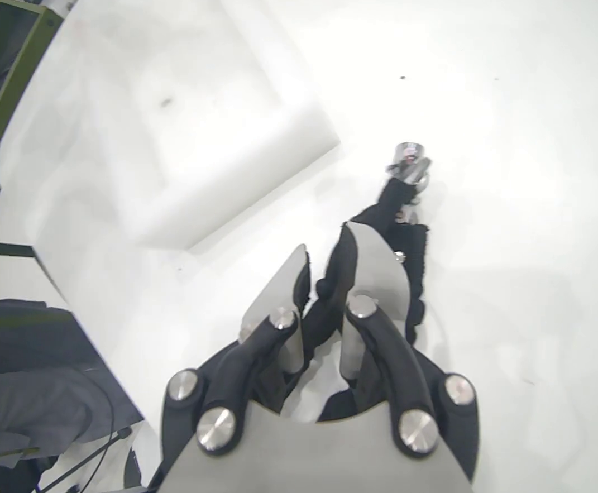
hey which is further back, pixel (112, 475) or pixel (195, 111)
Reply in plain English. Pixel (112, 475) sits farther back.
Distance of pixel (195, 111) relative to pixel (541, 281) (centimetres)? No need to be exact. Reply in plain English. About 27 cm.
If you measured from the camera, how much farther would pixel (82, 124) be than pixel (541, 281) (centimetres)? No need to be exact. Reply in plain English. Looks like 17 cm.
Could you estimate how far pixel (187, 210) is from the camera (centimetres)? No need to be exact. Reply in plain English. Estimated at 18 cm.
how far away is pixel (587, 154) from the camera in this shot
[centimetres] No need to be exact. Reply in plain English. The camera is 13 cm from pixel (587, 154).
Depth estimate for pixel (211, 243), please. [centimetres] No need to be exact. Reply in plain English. Roughly 22 cm.
